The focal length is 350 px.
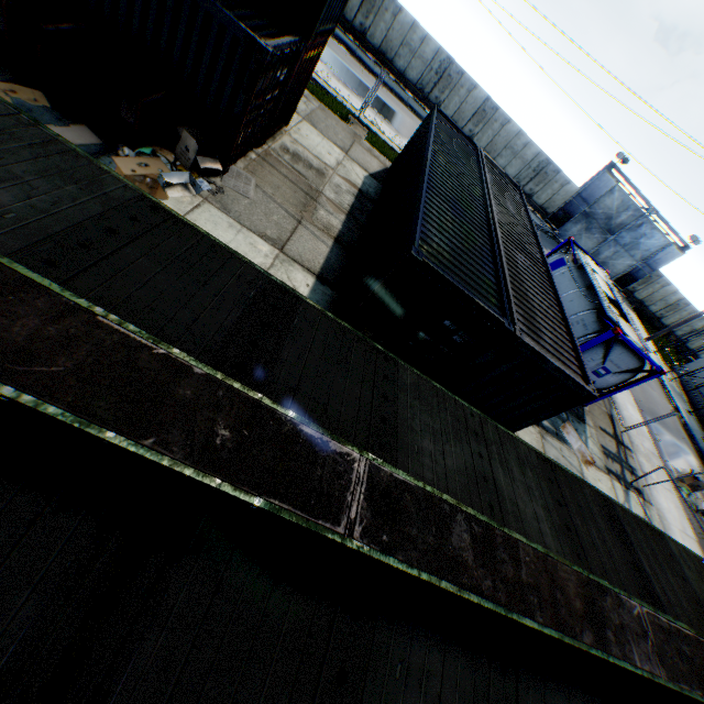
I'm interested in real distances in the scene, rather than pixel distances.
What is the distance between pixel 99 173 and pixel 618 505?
21.2 feet

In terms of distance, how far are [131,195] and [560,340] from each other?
8.94 m

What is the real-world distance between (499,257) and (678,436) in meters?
21.5

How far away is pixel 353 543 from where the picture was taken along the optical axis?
6.05ft

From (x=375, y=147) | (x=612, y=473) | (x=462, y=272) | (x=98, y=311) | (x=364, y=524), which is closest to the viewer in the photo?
(x=98, y=311)

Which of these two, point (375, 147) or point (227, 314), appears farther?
point (375, 147)

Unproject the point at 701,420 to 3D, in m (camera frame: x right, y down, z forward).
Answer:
(26.00, 5.12, 26.20)

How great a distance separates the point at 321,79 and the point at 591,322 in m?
16.4

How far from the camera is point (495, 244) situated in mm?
9125

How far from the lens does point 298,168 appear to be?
11.6 metres

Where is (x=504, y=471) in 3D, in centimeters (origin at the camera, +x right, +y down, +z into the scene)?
(145, 114, 335)

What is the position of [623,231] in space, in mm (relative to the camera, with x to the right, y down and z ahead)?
(24241, -10768, 31469)

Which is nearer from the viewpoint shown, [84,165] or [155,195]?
[84,165]

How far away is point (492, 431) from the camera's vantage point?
3.70 metres

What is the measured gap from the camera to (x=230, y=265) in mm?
2814

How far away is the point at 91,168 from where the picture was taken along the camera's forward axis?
2557 mm

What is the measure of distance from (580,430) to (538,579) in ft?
43.5

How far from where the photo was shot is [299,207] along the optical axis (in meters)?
10.4

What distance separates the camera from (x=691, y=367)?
29.0 metres

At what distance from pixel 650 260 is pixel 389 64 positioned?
2870 centimetres

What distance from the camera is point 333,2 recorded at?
29.7 ft

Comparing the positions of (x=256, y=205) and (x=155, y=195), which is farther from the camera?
(x=256, y=205)

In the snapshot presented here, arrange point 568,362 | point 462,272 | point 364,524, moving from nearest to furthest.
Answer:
point 364,524
point 462,272
point 568,362
